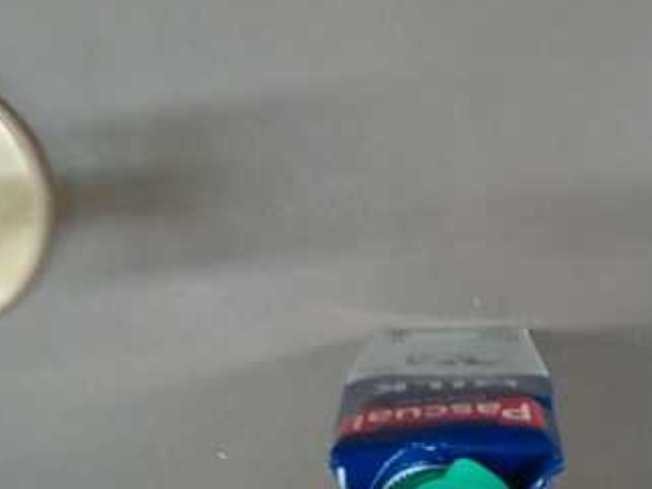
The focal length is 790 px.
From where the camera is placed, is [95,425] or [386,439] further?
[95,425]

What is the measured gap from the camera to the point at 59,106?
389 millimetres

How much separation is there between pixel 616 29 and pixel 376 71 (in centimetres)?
11.1

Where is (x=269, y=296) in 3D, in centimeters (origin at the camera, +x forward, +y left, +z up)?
(38.0, 2.6, -2.5)

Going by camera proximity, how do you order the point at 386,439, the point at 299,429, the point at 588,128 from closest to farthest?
the point at 386,439 < the point at 588,128 < the point at 299,429

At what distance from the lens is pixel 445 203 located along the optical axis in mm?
366

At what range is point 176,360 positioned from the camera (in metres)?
0.387

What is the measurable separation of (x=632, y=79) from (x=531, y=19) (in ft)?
0.176

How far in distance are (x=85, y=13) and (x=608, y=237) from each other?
25.9 cm

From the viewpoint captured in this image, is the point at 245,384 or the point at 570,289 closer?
the point at 570,289

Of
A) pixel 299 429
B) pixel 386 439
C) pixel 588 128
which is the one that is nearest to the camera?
pixel 386 439

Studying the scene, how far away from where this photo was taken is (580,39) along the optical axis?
1.161 feet

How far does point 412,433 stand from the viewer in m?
0.190

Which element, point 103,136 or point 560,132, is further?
point 103,136

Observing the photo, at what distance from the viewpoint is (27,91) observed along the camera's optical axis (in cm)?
39.1

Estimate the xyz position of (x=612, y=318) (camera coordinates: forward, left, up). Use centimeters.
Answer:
(35.7, -13.6, -3.4)

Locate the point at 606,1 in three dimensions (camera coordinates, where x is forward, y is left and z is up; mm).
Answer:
(351, -127, 110)

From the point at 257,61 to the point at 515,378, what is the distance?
201 mm

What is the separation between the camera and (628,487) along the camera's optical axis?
358 millimetres

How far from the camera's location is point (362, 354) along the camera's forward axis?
357 mm

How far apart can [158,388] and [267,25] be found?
178 mm

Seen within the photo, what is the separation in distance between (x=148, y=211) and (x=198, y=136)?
42mm

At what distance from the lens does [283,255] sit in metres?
0.378
